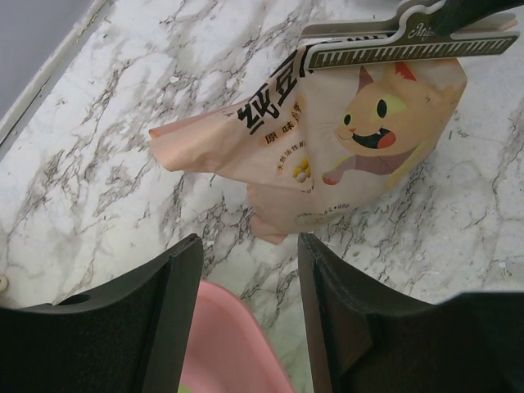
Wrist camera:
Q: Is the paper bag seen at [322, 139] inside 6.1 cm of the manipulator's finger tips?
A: No
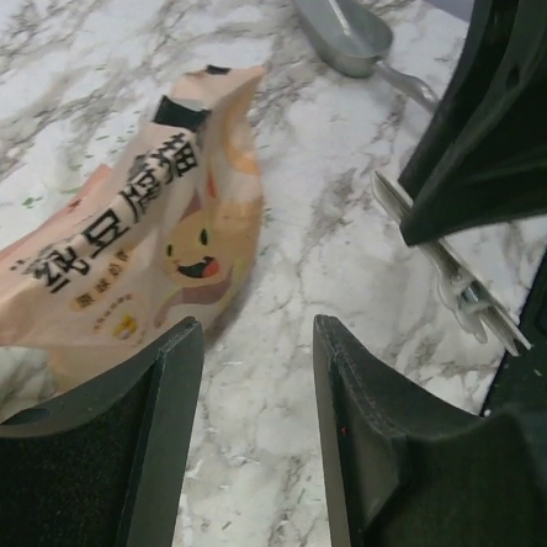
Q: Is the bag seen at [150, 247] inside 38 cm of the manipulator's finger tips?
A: Yes
